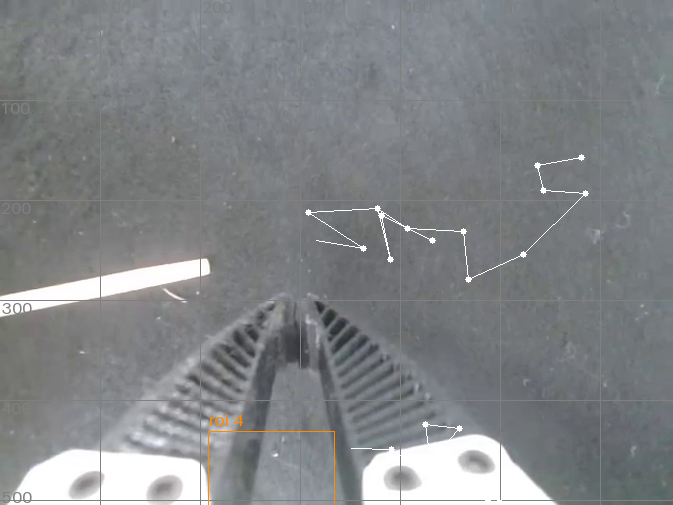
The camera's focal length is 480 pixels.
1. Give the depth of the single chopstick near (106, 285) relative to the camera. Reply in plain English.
The range from the camera to the single chopstick near (106, 285) is 6.1 in.
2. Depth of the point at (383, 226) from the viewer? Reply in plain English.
The camera is separated from the point at (383, 226) by 6.0 in.
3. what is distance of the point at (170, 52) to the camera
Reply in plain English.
The point at (170, 52) lies at roughly 6.2 in from the camera.
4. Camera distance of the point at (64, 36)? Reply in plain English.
The distance between the lens and the point at (64, 36) is 6.3 in.
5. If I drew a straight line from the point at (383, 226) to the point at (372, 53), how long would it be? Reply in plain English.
The distance separating the point at (383, 226) and the point at (372, 53) is roughly 2.2 in.
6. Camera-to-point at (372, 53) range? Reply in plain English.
From the lens, the point at (372, 53) is about 6.2 in away.
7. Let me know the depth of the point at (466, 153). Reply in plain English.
The camera is separated from the point at (466, 153) by 6.1 in.
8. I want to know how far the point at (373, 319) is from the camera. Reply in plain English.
Along the camera's viewing axis, the point at (373, 319) is 6.0 in out.
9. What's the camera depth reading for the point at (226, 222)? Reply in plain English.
The range from the camera to the point at (226, 222) is 6.1 in.
